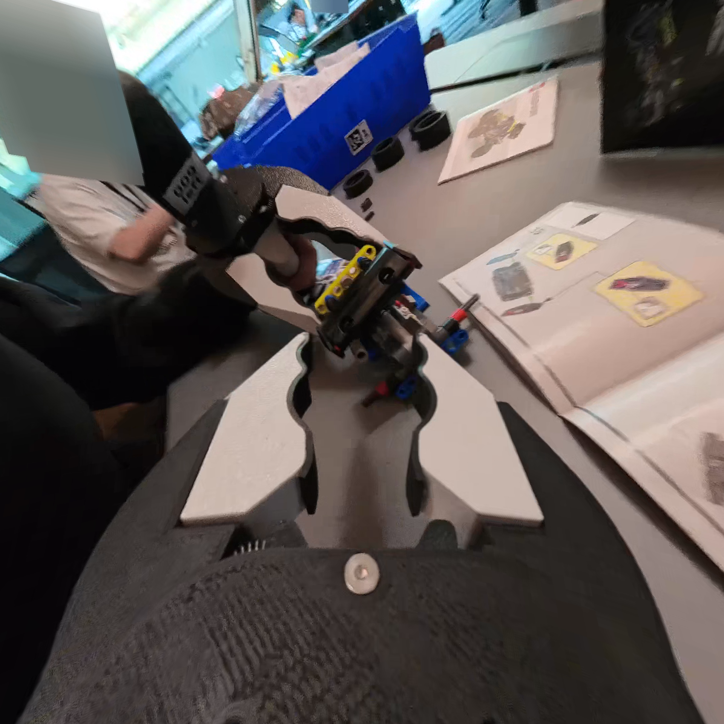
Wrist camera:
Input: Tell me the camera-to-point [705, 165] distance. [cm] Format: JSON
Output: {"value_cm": 18.2}
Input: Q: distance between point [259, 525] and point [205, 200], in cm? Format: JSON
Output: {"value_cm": 24.9}
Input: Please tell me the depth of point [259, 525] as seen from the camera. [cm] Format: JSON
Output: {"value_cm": 6.4}
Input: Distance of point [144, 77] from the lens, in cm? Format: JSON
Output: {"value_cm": 415.7}
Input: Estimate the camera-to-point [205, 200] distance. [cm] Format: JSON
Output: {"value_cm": 23.1}
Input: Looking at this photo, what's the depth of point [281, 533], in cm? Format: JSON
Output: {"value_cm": 5.8}
